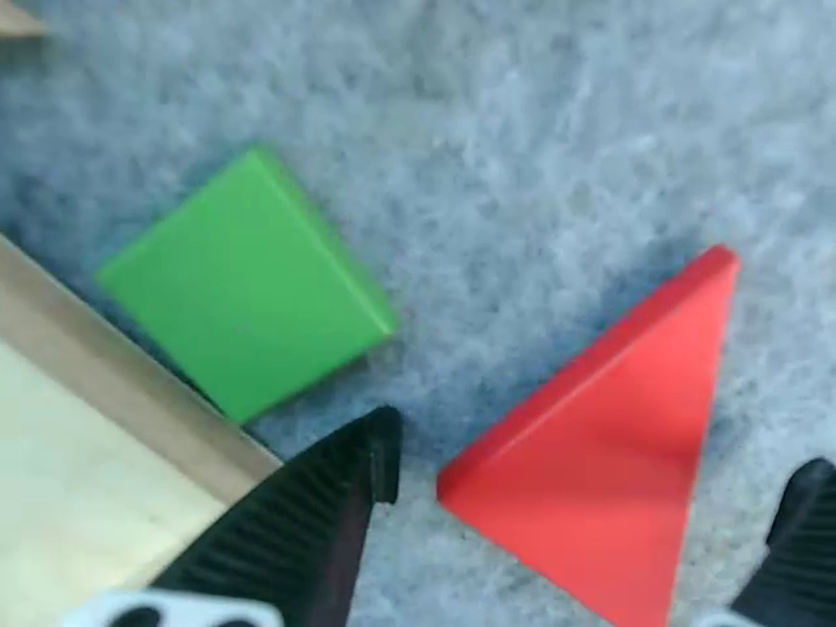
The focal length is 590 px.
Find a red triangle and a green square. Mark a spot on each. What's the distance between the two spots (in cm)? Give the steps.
Red triangle: pixel (601, 472), depth ≈ 10.7 cm
Green square: pixel (247, 282), depth ≈ 9.2 cm
Difference in the image plane ≈ 6.8 cm
Depth difference = 10.7 − 9.2 = 1.5 cm
Total distance = √(difference in the image plane² + depth difference²) = √(6.8² + 1.5²) = 7.0 cm
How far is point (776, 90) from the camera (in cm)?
8.8
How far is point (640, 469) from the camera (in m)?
0.106
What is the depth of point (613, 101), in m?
0.089
